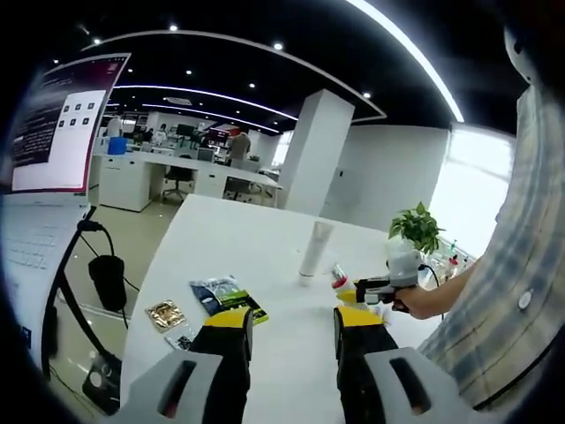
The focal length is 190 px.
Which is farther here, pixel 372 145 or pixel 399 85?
pixel 372 145

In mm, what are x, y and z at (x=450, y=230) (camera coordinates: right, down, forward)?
(2123, 85, 1807)

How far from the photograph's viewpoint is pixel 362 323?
0.280 feet

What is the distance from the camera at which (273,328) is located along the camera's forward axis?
32.5 cm

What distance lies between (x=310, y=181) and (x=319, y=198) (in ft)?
1.152

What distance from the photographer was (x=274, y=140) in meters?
5.460

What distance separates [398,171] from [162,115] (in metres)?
6.967

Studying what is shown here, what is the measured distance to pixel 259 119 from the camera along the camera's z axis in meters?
5.453

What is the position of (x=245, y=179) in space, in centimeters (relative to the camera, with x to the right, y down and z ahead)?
(-59.8, -58.1, 237.9)

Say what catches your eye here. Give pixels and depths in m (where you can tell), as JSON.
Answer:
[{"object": "large screen", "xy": [63, 124]}, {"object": "potted plant", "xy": [415, 228], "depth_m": 0.975}]

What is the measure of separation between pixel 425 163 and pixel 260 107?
4.164m

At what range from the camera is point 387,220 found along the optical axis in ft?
9.007

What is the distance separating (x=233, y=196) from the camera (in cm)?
335.2

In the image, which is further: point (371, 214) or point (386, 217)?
point (371, 214)

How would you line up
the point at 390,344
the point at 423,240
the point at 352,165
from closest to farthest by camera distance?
the point at 390,344 < the point at 423,240 < the point at 352,165

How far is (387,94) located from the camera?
2114mm

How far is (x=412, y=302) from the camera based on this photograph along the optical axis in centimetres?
30.1

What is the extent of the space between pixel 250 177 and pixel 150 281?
2529 mm
